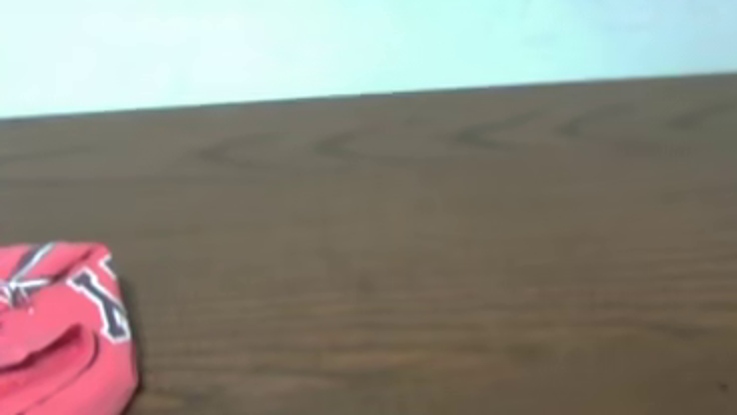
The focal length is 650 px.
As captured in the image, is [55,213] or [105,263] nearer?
[105,263]

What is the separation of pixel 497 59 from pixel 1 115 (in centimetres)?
43.9

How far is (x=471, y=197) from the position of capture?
45.6 centimetres

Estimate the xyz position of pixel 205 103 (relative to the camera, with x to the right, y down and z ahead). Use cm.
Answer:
(-14.4, -9.1, 59.5)

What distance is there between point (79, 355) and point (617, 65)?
0.55 meters

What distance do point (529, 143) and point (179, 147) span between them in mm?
278

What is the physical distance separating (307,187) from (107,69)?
22.7cm

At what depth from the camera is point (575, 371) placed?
1.024ft

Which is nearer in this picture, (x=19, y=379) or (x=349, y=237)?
(x=19, y=379)

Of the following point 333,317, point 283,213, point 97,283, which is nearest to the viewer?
point 97,283

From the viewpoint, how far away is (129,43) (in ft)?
1.83

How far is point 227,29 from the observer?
56.6cm

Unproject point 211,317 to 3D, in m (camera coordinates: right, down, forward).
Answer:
(-0.084, 0.060, 0.350)

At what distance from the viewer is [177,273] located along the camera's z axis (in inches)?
15.11

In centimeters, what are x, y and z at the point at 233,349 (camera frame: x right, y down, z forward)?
(-6.8, 7.2, 32.8)

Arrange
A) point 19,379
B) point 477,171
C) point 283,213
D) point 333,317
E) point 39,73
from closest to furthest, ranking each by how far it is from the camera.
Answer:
point 19,379 → point 333,317 → point 283,213 → point 477,171 → point 39,73

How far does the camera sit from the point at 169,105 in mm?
590

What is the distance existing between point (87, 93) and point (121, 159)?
105 mm

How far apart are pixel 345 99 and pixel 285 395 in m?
0.35

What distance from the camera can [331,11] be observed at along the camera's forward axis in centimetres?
57.1

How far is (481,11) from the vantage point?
0.59 metres

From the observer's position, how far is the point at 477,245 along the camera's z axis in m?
0.41

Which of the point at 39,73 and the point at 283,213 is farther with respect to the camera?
the point at 39,73
